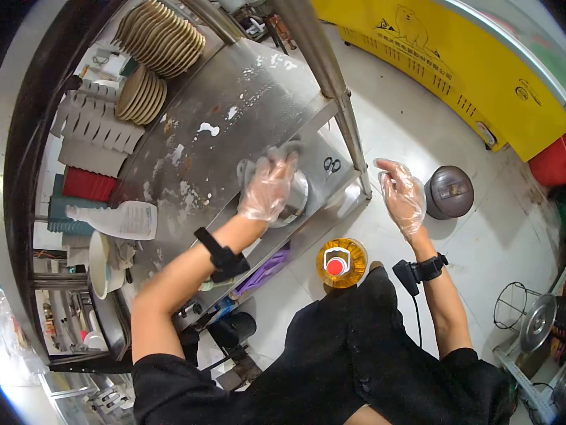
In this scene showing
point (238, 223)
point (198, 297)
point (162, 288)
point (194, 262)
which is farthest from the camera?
point (198, 297)

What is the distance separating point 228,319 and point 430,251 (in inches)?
55.55

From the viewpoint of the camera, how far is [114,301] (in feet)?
1.98

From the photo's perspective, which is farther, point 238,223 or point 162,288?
point 238,223

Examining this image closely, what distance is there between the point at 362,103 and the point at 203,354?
207.3cm

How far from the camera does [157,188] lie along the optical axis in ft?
1.76

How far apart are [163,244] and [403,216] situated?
1.816ft

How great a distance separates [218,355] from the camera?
126.8cm

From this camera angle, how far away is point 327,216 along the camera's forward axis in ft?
3.91

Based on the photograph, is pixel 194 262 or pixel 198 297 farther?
pixel 198 297

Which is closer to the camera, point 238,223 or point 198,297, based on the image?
point 238,223

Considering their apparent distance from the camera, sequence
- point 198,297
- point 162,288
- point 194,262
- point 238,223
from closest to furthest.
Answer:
point 162,288 → point 194,262 → point 238,223 → point 198,297

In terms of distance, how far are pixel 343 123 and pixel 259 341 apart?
4.911 feet

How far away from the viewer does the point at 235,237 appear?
32.6cm

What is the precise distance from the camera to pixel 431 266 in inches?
11.98

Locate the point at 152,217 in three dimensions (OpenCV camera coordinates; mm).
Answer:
(-347, 10, 506)

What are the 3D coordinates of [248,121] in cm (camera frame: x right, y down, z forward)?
(-7.5, -19.4, 43.2)

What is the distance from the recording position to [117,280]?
21.32 inches

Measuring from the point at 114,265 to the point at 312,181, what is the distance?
0.76 m

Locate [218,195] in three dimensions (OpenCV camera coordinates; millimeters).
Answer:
(-134, -35, 435)

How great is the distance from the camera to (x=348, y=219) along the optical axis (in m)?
1.24

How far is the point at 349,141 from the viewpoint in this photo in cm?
53.6

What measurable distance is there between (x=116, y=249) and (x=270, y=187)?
56.7 centimetres
